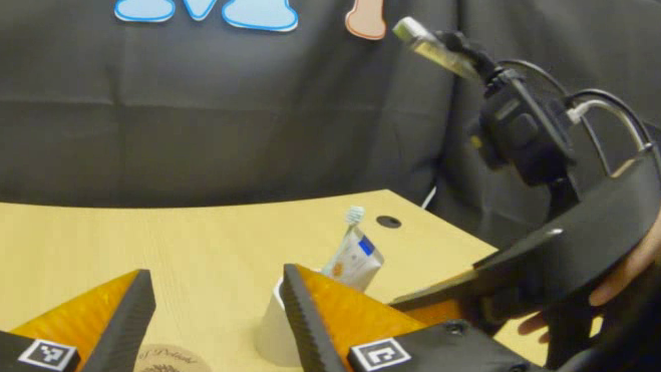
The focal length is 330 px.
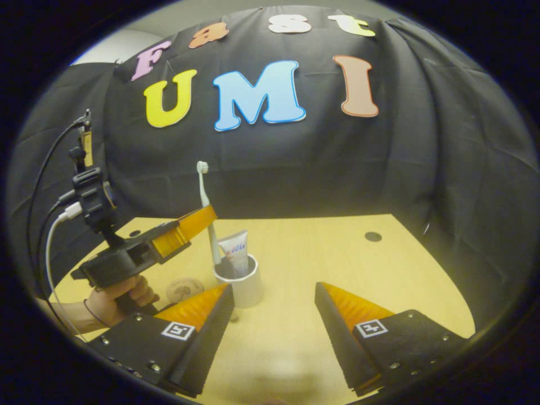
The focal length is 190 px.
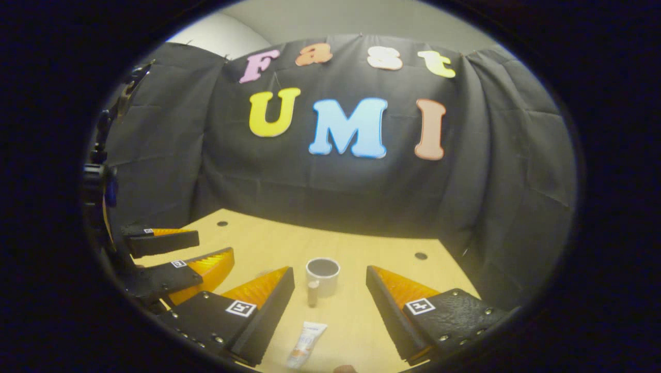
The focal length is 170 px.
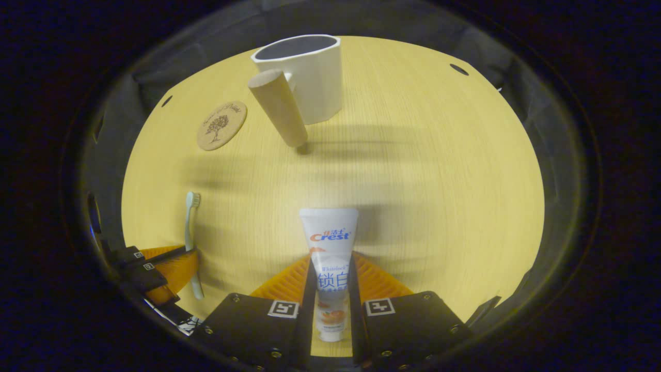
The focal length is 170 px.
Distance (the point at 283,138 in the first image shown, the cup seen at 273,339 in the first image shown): 67.2 cm
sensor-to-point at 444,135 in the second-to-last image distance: 58.7 cm
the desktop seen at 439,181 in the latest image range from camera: 14.5 cm
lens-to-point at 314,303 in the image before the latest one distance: 29.4 cm
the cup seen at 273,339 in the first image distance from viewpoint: 37.2 cm
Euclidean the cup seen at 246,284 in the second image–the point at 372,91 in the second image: 76.6 cm
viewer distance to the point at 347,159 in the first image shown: 108.0 cm
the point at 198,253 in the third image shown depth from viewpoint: 36.5 cm
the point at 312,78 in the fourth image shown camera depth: 10.2 cm
